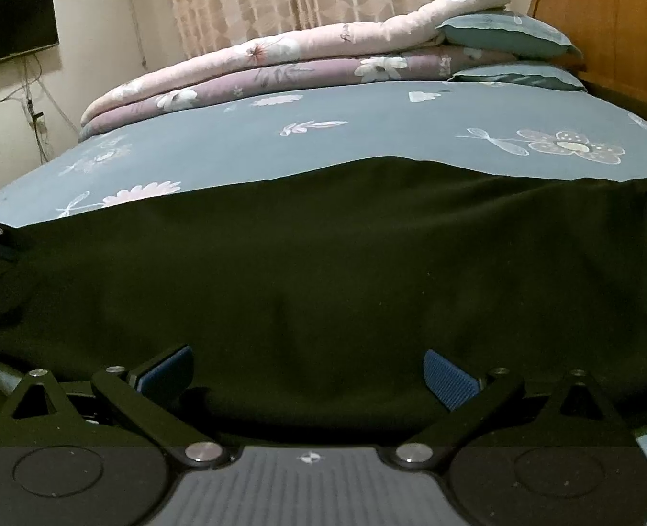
I need to know: is the grey-blue flowered sheet located at 322,129 over 25 centimeters from the camera? Return a boolean.
True
Work out how far the surface at 547,228 is from the camera's viewpoint.
It's about 19.6 centimeters away.
please estimate depth for the dark garment located at 322,272
Somewhere near 20.9 centimeters.
